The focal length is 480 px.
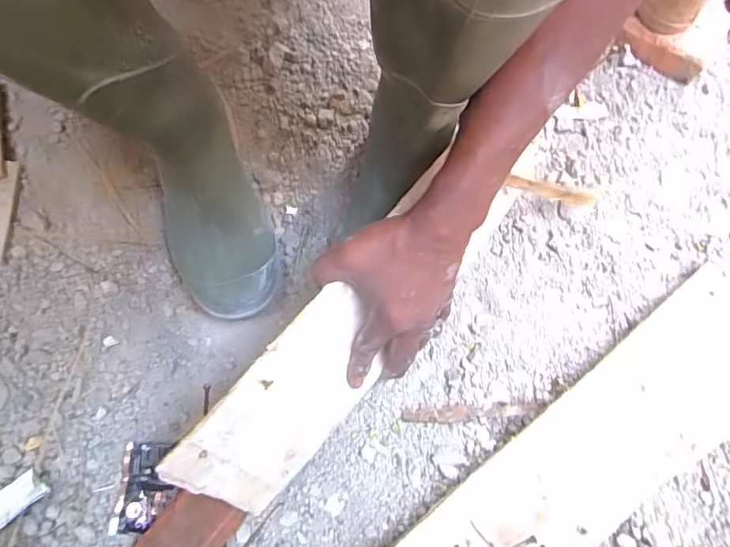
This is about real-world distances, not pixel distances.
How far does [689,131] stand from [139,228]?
0.622 meters

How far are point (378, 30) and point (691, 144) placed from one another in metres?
0.413

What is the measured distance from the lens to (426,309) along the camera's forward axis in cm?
37.1

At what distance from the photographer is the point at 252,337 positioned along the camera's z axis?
49.5 cm

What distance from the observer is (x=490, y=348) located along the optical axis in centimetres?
49.1

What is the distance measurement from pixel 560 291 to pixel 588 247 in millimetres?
59

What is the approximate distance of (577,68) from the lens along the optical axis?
0.307 metres

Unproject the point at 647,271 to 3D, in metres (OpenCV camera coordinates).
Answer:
(0.301, -0.002, 0.508)

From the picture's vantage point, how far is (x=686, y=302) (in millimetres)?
486

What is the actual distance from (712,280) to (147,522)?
60.9 centimetres

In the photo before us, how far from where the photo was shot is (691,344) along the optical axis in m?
0.468

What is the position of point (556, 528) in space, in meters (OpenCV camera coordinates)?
(0.169, 0.224, 0.419)

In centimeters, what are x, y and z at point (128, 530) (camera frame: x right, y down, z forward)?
(-21.9, 23.8, 44.2)

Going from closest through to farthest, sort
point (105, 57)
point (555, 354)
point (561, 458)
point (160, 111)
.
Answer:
point (105, 57) < point (160, 111) < point (561, 458) < point (555, 354)

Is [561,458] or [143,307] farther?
[143,307]

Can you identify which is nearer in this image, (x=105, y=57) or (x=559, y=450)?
(x=105, y=57)

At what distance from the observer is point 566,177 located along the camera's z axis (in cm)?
52.6

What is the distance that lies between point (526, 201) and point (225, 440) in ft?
1.271

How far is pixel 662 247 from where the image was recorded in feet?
1.686

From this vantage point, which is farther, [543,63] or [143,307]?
[143,307]

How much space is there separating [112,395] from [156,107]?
29.1 cm

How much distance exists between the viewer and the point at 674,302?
488 mm

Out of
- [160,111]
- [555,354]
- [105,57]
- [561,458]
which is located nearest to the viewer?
[105,57]
